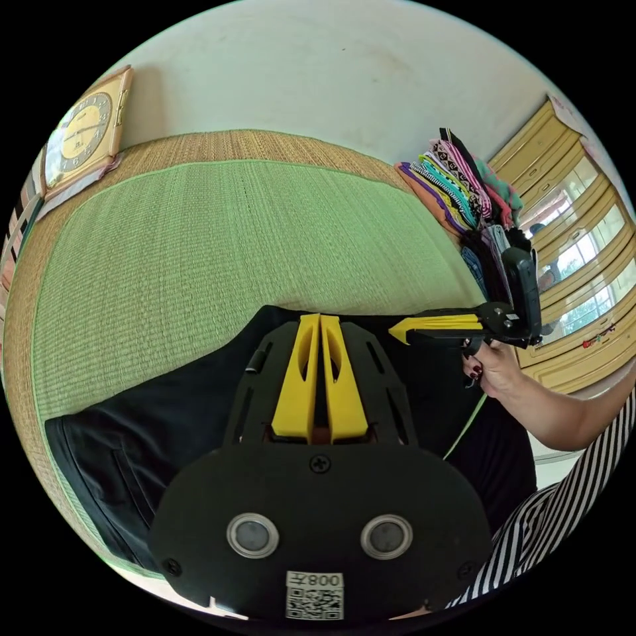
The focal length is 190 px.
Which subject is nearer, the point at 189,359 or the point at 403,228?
the point at 189,359

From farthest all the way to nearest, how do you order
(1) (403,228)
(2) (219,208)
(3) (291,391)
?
(1) (403,228), (2) (219,208), (3) (291,391)

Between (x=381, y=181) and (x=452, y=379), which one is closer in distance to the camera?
(x=452, y=379)

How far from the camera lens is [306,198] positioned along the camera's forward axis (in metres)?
0.344

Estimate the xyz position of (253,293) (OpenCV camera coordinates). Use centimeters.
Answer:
(-9.1, -4.0, 23.3)

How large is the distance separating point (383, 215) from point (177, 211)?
0.480 metres

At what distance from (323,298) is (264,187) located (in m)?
0.275

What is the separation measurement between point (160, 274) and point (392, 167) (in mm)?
1080

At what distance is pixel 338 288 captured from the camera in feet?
0.943

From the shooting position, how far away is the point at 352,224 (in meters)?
0.365

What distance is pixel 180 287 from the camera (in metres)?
0.197

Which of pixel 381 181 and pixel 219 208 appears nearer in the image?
pixel 219 208

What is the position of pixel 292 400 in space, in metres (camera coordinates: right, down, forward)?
(-0.012, 0.031, 0.072)

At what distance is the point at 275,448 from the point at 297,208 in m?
0.381

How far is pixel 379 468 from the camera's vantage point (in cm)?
4.5

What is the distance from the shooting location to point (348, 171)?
48.0cm

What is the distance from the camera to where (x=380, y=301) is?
312mm

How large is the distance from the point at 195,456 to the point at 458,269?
2.528 ft

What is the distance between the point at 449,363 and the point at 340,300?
0.842 ft

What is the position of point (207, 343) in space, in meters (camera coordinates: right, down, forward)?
(-0.133, 0.022, 0.191)

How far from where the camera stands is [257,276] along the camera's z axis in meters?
0.243

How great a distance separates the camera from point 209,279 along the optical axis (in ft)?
0.706

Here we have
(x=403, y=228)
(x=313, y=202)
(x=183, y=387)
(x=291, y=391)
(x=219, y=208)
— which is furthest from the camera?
(x=403, y=228)
